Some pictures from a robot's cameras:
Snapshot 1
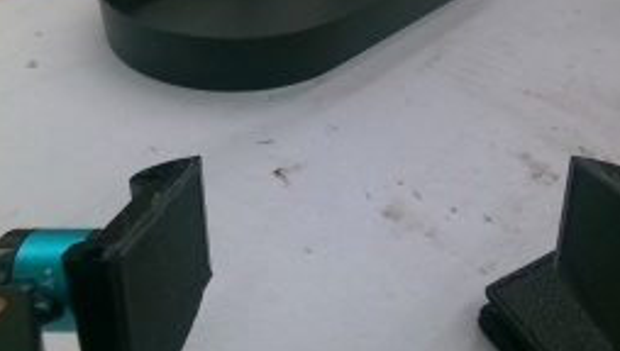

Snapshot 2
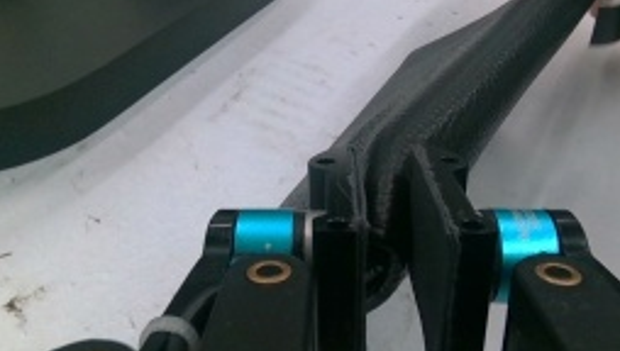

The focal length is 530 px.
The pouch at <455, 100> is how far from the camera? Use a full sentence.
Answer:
Along the camera's viewing axis, the pouch at <455, 100> is 13.9 cm out.
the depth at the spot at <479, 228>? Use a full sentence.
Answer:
The spot at <479, 228> lies at roughly 7.9 cm from the camera.
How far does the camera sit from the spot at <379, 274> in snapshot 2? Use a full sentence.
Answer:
From the look of it, the spot at <379, 274> in snapshot 2 is 10.9 cm from the camera.
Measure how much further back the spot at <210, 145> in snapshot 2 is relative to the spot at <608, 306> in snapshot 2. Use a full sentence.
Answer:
The distance from the camera to the spot at <210, 145> in snapshot 2 exceeds that to the spot at <608, 306> in snapshot 2 by 17.8 cm.
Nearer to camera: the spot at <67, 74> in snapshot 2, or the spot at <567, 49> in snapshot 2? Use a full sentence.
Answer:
Of the spot at <67, 74> in snapshot 2 and the spot at <567, 49> in snapshot 2, the lower depth value goes to the spot at <67, 74> in snapshot 2.
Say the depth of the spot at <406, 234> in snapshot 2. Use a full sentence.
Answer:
Relative to the camera, the spot at <406, 234> in snapshot 2 sits at a depth of 11.4 cm.
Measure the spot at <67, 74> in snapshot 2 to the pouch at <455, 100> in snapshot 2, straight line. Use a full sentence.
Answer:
The Euclidean distance from the spot at <67, 74> in snapshot 2 to the pouch at <455, 100> in snapshot 2 measures 19.8 cm.
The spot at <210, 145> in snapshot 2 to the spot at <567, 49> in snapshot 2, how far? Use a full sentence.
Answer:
The vector from the spot at <210, 145> in snapshot 2 to the spot at <567, 49> in snapshot 2 has a length of 24.6 cm.
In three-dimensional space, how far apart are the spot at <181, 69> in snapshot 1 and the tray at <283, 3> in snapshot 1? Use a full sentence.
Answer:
Measured point to point, the spot at <181, 69> in snapshot 1 and the tray at <283, 3> in snapshot 1 are 11.2 cm apart.
